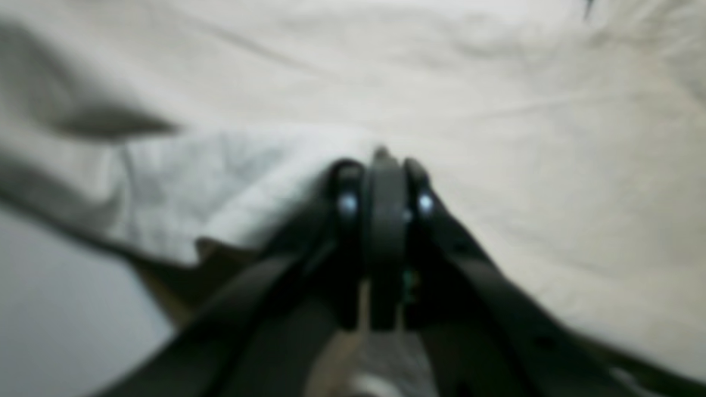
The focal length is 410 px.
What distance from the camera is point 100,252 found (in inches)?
8.99

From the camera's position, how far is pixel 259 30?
255 mm

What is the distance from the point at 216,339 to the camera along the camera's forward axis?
6.2cm

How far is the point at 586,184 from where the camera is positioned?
0.264 metres

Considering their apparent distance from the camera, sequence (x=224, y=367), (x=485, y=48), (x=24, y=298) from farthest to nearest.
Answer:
(x=485, y=48) → (x=24, y=298) → (x=224, y=367)

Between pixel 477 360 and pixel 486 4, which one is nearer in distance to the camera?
pixel 477 360

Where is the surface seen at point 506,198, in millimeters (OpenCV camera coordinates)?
(94, 0, 248)

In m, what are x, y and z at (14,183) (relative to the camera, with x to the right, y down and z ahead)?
(-0.173, -0.008, 0.218)

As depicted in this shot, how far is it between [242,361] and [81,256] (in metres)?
0.210

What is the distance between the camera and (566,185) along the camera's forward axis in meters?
0.261

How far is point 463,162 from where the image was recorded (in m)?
0.252

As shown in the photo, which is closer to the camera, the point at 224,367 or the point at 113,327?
the point at 224,367

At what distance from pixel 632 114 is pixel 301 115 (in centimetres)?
23.8

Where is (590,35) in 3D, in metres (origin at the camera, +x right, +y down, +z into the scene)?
(0.183, -0.126, 0.308)

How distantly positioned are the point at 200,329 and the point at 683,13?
0.440 metres

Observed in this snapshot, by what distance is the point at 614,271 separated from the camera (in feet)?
0.816

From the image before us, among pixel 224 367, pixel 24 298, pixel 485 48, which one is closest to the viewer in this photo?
pixel 224 367

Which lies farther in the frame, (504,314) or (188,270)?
(188,270)

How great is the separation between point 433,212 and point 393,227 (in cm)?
1.0

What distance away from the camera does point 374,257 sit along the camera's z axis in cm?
9.8

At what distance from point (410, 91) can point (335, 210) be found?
186mm

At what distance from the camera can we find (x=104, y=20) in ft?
0.770

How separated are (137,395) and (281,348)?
0.028 m
